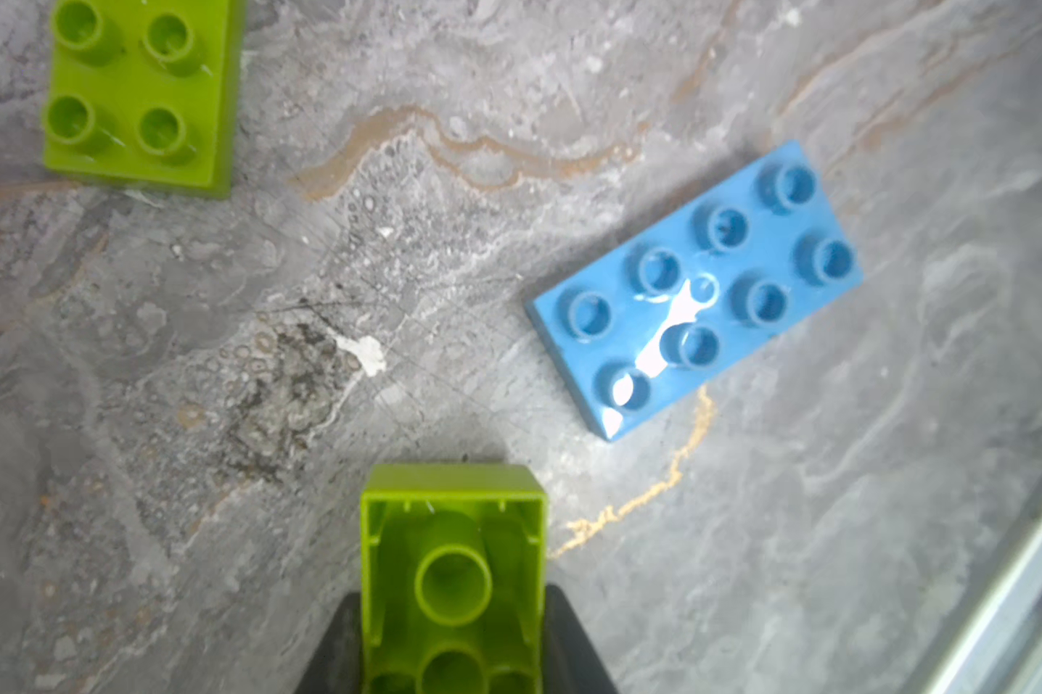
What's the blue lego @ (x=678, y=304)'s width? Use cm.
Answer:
Close to 3.2 cm.
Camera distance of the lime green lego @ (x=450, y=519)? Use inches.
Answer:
The depth is 3.4 in.
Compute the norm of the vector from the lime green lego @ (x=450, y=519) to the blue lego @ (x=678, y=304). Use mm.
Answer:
Straight line: 60 mm.
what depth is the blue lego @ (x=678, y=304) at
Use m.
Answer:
0.099 m or so.
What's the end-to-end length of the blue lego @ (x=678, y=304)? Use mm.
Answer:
I'd say 65 mm.
